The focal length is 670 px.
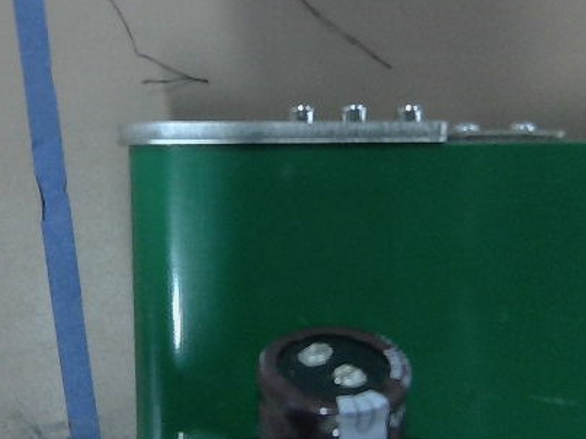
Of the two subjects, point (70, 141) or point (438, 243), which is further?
point (70, 141)

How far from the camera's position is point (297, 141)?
0.168m

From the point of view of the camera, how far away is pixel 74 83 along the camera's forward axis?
0.759 feet

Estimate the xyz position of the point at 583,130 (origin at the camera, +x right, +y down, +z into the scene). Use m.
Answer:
(0.109, -0.033, 0.256)

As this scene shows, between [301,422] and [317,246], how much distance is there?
0.053 meters

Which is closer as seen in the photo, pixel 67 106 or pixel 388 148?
pixel 388 148

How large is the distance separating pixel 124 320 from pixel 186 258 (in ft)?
0.266

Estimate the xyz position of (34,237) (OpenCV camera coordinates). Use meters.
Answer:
(-0.090, 0.006, 0.231)

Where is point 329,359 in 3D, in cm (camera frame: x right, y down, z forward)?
(0.8, 3.0, 14.2)

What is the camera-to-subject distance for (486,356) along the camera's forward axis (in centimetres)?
18.0

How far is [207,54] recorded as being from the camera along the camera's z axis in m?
0.237

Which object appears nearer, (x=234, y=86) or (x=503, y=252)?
(x=503, y=252)

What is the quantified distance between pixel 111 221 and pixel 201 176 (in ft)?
0.260

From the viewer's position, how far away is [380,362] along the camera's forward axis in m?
0.142

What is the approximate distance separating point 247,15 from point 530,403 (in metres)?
0.156

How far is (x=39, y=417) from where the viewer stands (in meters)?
0.234

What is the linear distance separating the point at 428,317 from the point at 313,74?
10.5 centimetres

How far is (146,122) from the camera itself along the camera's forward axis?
0.763 ft

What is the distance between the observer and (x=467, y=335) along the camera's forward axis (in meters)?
0.179

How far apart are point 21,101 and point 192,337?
0.379ft

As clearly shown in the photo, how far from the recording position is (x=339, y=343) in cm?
14.7
